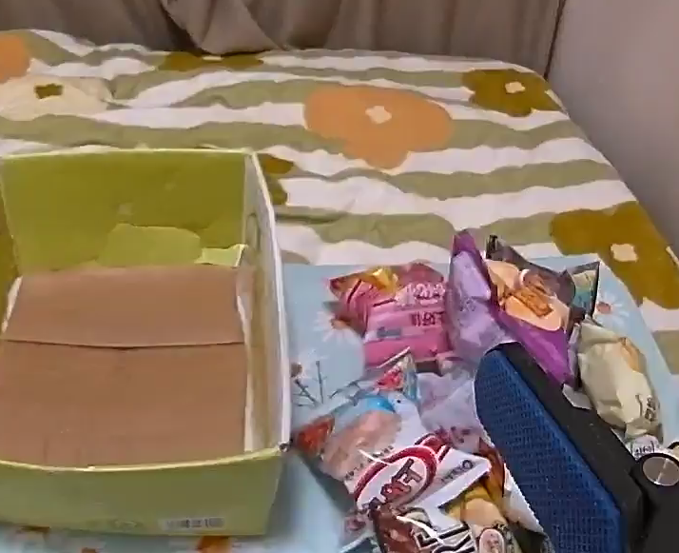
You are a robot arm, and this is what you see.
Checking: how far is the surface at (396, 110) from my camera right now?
Roughly 1.146 metres from the viewpoint.
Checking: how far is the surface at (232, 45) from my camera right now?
Roughly 1.319 metres from the viewpoint.
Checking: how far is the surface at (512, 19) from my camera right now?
Roughly 1.494 metres from the viewpoint.
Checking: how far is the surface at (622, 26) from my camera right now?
Roughly 1.184 metres from the viewpoint.
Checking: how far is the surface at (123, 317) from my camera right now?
Roughly 0.506 metres from the viewpoint.
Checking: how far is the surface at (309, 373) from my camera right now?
Roughly 0.498 metres from the viewpoint.
